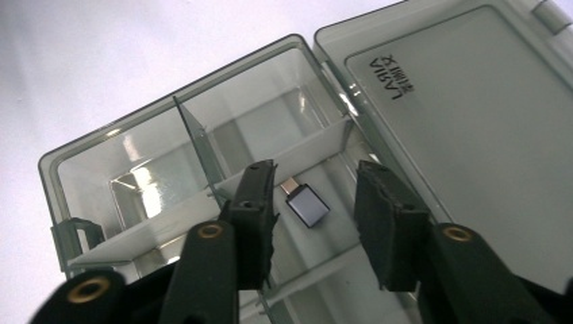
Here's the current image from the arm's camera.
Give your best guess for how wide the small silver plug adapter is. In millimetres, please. ~15 millimeters
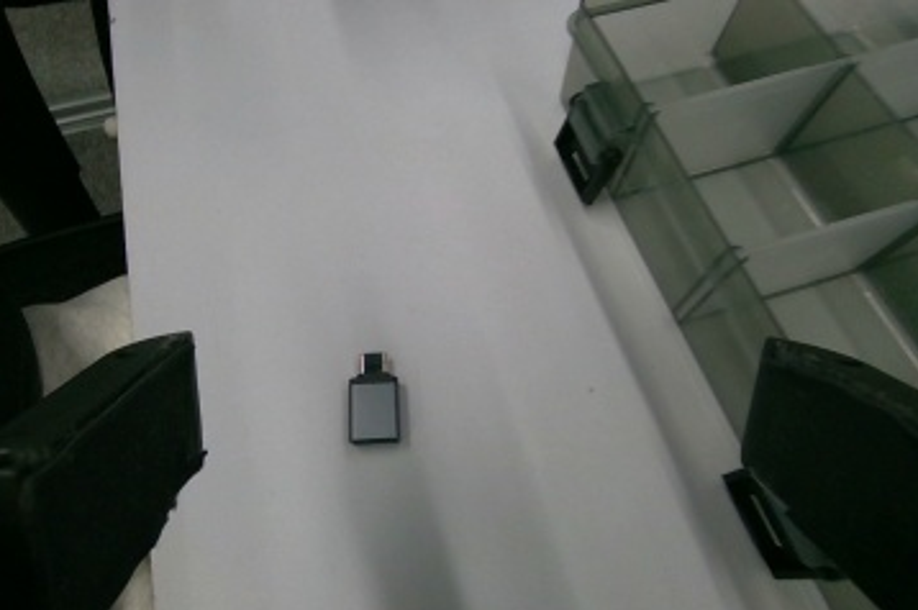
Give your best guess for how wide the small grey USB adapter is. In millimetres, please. ~14 millimeters
